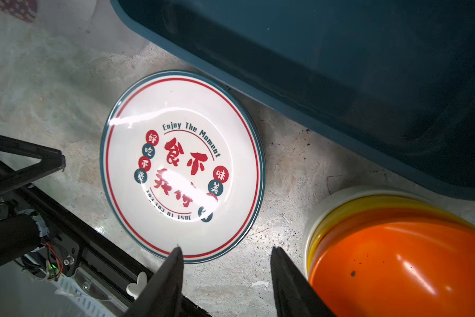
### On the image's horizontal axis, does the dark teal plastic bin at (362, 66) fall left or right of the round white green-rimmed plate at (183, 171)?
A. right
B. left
A

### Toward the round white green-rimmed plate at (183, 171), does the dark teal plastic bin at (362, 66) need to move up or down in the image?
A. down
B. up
A

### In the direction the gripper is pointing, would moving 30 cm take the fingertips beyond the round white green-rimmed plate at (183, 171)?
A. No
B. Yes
B

